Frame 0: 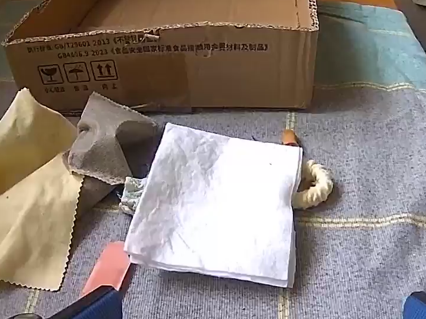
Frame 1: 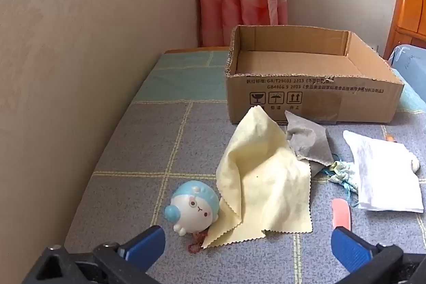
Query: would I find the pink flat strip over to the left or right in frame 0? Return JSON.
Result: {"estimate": "left"}
